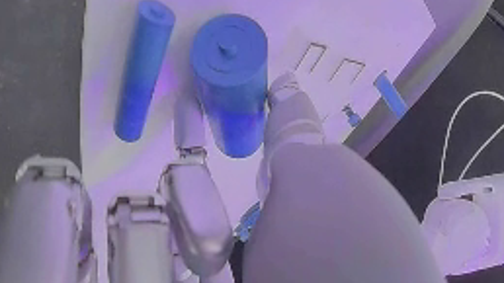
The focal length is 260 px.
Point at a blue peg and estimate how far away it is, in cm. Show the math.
Position in the image: (145, 65)
Opposite edges: (127, 141), (158, 2)
Span in the image = sqrt((158 - 127)^2 + (141 - 2)^2) = 142 px
True span ≈ 4.9 cm
Distance from the camera = focal length * true span / span in the image = 260 * 4.9 / 142 = 9.0 cm
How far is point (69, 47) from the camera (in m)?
0.082
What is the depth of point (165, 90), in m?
0.122
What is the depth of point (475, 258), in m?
0.267
